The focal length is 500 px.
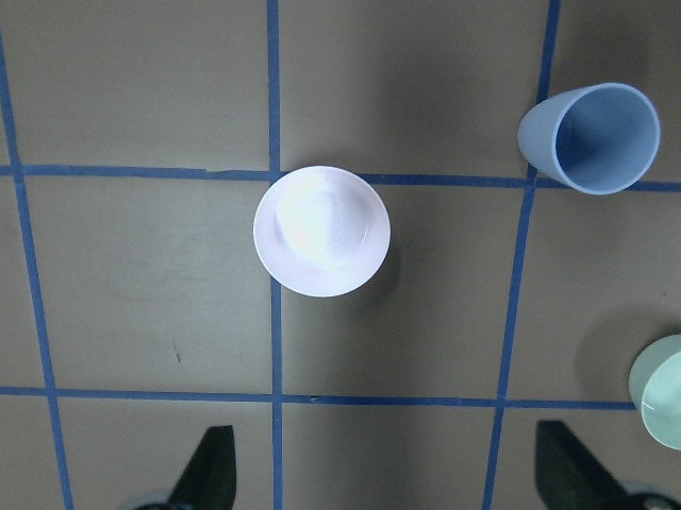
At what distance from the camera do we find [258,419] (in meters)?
0.541

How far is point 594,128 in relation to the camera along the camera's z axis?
0.423 meters

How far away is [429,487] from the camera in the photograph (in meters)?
0.575

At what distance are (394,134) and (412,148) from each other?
0.069ft

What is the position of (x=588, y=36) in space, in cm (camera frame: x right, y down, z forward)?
(20.6, -18.7, 42.7)

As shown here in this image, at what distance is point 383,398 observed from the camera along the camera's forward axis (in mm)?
537

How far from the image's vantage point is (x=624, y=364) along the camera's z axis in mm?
526

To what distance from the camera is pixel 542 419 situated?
0.542 m

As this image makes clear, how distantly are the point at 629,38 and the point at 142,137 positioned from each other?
1.438ft

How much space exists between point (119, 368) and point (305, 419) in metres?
0.205

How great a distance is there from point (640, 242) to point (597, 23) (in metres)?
0.210

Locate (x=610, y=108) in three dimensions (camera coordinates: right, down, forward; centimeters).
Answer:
(20.4, -11.3, 38.9)

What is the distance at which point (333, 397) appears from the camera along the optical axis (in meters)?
0.536

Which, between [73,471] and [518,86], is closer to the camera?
[518,86]

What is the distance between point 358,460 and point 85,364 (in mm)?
313

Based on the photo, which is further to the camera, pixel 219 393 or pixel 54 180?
pixel 219 393

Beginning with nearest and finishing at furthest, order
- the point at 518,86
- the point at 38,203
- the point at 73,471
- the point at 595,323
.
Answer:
the point at 518,86
the point at 38,203
the point at 595,323
the point at 73,471

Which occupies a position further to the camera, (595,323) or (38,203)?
(595,323)

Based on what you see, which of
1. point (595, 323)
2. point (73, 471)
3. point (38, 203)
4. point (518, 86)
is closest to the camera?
point (518, 86)

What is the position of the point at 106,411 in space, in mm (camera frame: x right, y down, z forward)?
(-262, 172, 538)

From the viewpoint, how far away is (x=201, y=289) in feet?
1.631

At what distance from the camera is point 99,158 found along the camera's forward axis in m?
0.457

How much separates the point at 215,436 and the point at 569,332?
18.61 inches
